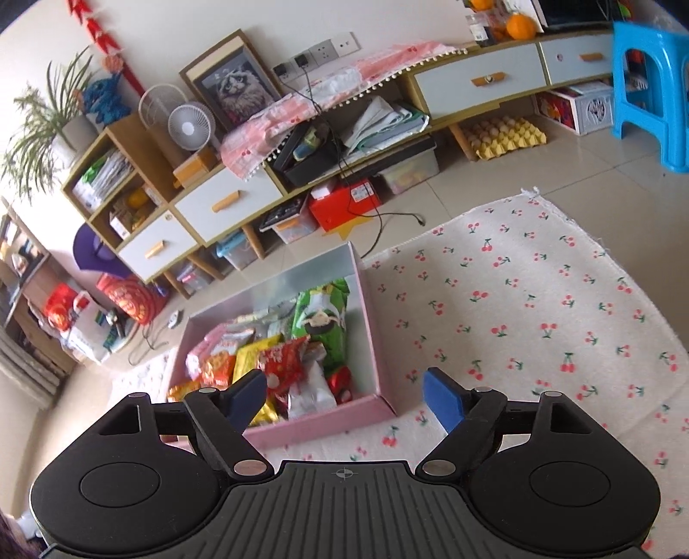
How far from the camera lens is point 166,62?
847 millimetres

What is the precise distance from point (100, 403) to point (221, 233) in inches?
44.77

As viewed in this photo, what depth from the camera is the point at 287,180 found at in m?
1.01

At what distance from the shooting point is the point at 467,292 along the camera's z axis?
29.0cm

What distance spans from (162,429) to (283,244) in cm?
118.6

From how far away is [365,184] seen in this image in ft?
3.37

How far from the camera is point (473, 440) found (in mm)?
65

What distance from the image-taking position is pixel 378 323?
319 mm

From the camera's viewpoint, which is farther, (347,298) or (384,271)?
(384,271)

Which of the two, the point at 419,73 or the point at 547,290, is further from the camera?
the point at 419,73

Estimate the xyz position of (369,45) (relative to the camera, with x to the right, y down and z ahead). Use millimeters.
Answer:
(85, -917, 909)

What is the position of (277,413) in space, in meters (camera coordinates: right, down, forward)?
(-0.057, 0.097, 0.250)

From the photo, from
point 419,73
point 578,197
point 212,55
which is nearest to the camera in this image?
point 578,197

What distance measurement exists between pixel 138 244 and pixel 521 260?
129.8cm

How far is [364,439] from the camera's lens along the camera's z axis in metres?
0.24

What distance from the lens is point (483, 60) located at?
0.72m

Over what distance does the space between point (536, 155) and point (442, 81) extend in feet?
1.34

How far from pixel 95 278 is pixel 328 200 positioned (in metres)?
1.41

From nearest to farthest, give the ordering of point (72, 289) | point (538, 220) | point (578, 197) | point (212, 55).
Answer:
point (538, 220), point (578, 197), point (212, 55), point (72, 289)

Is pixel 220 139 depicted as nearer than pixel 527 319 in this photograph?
No

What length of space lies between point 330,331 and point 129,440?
9.09 inches

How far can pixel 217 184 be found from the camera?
97.0cm

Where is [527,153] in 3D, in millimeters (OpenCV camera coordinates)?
(630, -498, 910)
